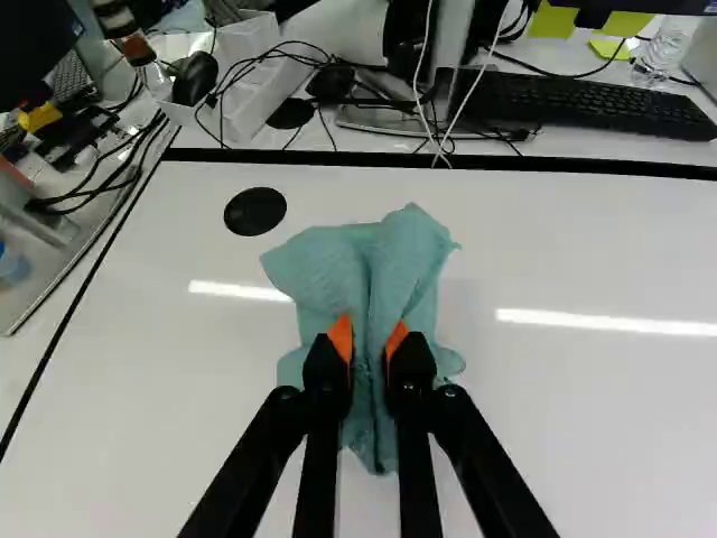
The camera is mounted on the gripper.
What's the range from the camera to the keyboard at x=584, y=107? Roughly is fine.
42 centimeters
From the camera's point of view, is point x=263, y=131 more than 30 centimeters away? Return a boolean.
true
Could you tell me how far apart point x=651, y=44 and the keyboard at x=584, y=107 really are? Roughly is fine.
22 centimeters
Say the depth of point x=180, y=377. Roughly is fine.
28 centimeters
